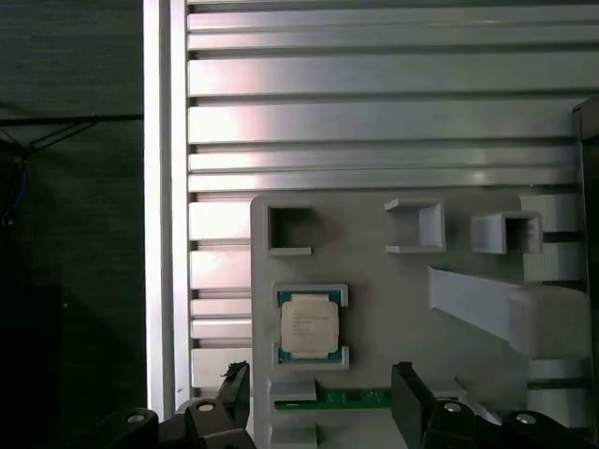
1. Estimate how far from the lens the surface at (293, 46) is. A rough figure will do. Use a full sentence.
Looking through the camera, the surface at (293, 46) is about 31 centimetres away.
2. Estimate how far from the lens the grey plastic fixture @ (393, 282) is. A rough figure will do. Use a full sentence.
Looking through the camera, the grey plastic fixture @ (393, 282) is about 30 centimetres away.
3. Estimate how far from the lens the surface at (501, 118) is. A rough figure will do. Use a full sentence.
Looking through the camera, the surface at (501, 118) is about 30 centimetres away.
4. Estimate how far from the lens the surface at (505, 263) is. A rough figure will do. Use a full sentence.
Looking through the camera, the surface at (505, 263) is about 30 centimetres away.
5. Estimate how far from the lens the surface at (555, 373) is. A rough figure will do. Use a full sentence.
Looking through the camera, the surface at (555, 373) is about 30 centimetres away.
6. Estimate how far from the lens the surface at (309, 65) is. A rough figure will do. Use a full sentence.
Looking through the camera, the surface at (309, 65) is about 31 centimetres away.
